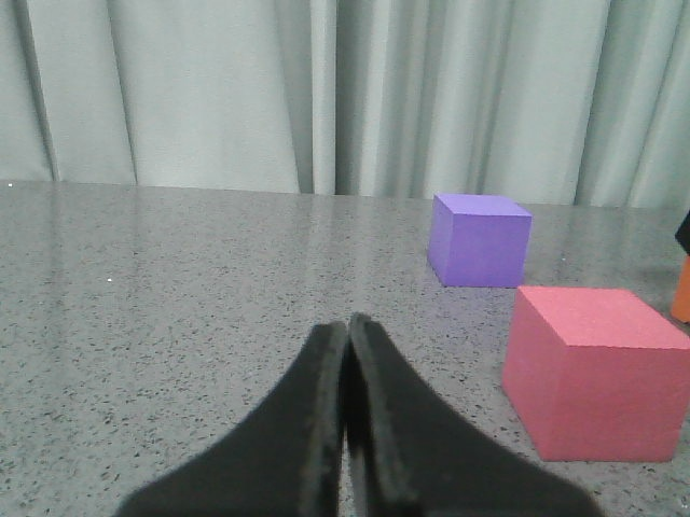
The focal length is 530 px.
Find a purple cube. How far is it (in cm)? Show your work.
Location: (479, 238)
Opposite edges: (429, 238), (527, 243)
Size in pixels = √((527 - 429)² + (243 - 238)²) = 98 px
True size ≈ 8.1 cm
Distance = focal length × true size / size in pixels = 530 × 8.1 / 98 = 43.8 cm
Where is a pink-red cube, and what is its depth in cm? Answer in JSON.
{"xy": [595, 372], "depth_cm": 22.3}
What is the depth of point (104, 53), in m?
0.593
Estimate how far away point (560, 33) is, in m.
0.624
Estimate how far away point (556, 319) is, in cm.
24.0
